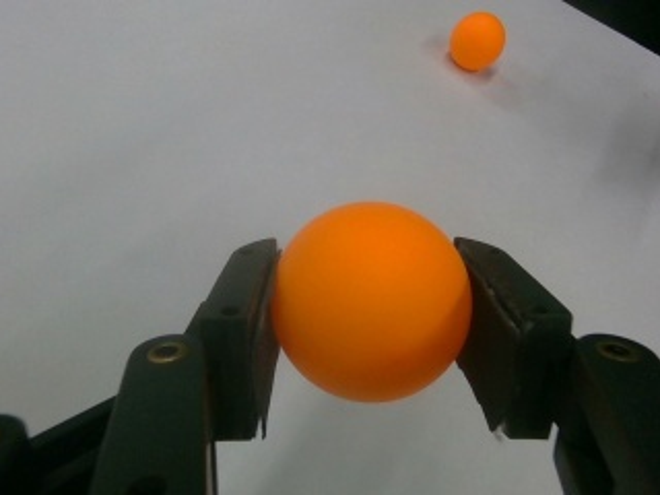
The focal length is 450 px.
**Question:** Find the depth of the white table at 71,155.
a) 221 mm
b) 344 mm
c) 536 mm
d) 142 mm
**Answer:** a

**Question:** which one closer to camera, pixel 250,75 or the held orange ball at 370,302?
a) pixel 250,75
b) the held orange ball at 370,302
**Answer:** b

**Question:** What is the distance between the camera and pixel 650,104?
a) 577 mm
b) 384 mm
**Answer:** b

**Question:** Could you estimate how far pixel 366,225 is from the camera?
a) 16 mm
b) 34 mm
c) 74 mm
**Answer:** c

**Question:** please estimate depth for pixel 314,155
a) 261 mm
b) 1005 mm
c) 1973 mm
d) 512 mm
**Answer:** a

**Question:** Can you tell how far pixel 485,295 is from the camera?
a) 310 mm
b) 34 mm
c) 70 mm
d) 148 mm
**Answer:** c

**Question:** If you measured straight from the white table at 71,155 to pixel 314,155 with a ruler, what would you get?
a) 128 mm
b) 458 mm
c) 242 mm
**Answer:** a

